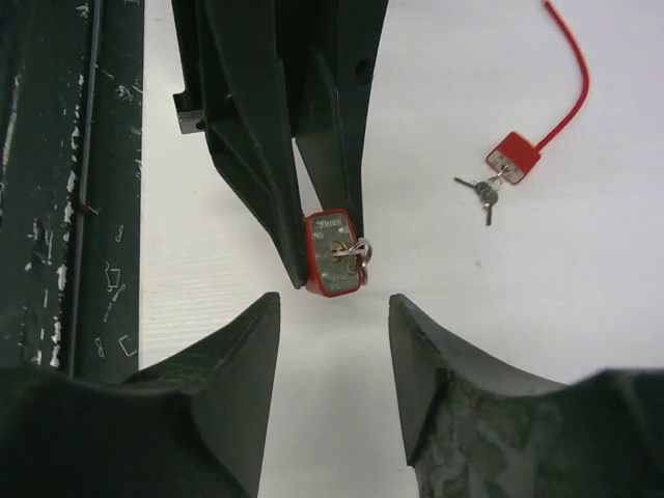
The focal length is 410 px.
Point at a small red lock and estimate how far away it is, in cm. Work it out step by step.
Pixel: (328, 228)
Edge pixels: (333, 210), (334, 296)
Size in pixels = sqrt((334 - 333)**2 + (296 - 210)**2) = 86 px
True size ~ 3.3 cm
Depth = focal length * true size / size in pixels = 410 * 3.3 / 86 = 15.7 cm
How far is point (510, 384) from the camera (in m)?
0.068
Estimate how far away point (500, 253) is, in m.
0.309
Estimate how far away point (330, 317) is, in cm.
26.9
